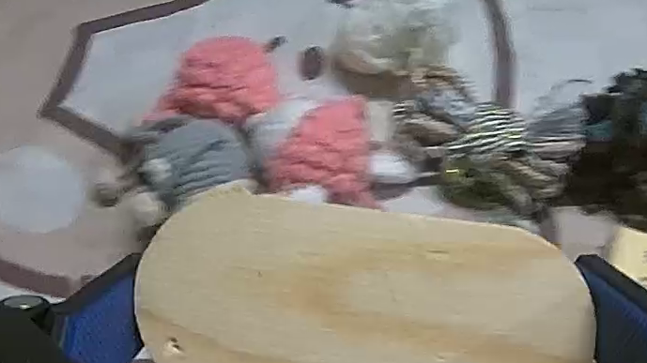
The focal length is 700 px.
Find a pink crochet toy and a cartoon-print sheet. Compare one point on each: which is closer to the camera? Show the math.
Pink crochet toy: pixel (223, 79), depth ~ 32.3 cm
Cartoon-print sheet: pixel (55, 11), depth ~ 40.9 cm
Comparison: 32.3 < 40.9
Answer: pink crochet toy
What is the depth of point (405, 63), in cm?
36.1
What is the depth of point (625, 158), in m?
0.32
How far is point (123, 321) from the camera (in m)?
0.12
